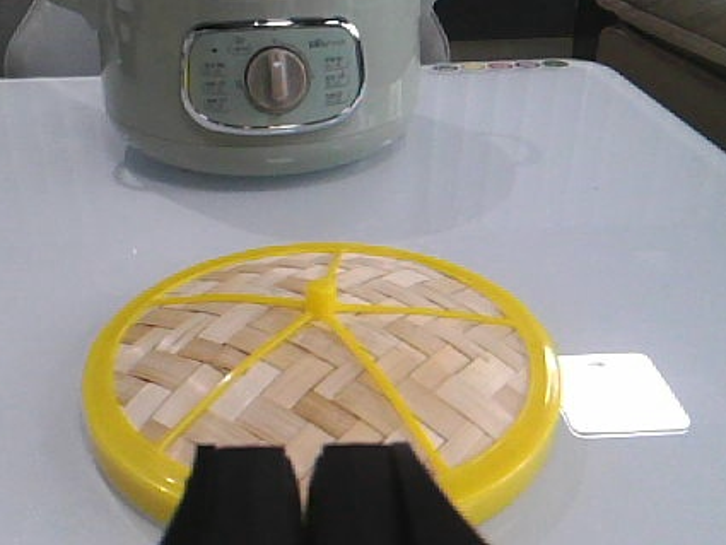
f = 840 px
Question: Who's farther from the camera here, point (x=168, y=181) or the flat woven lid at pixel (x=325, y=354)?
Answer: point (x=168, y=181)

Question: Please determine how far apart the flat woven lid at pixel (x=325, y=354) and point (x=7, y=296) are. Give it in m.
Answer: approximately 0.216 metres

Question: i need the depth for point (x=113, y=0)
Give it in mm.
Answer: approximately 562 millimetres

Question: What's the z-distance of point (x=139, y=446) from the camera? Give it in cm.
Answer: approximately 33.4 centimetres

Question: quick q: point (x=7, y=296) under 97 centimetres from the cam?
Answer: yep

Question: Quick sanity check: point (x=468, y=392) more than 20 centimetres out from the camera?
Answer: yep

